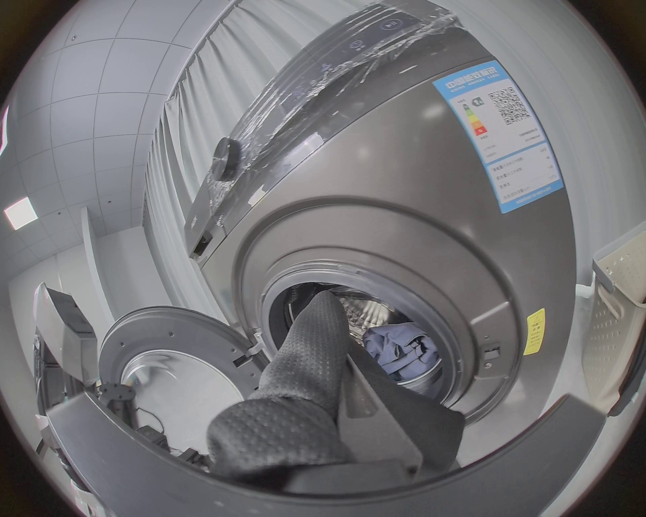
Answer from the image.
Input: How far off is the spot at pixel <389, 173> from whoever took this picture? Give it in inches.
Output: 4.9 in.
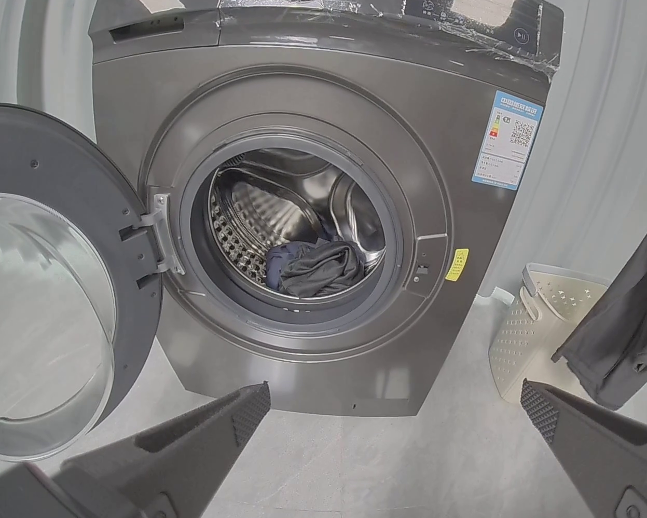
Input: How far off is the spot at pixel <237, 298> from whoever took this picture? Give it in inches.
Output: 18.3 in.
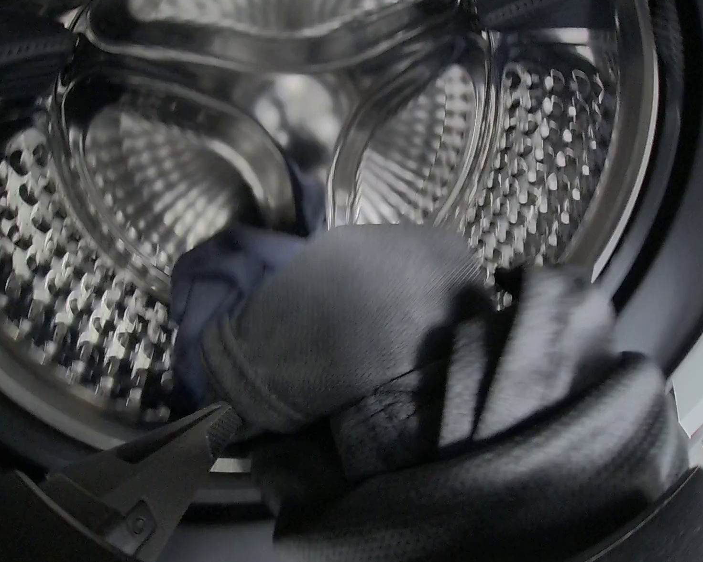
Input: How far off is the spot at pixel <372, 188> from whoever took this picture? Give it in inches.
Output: 10.7 in.
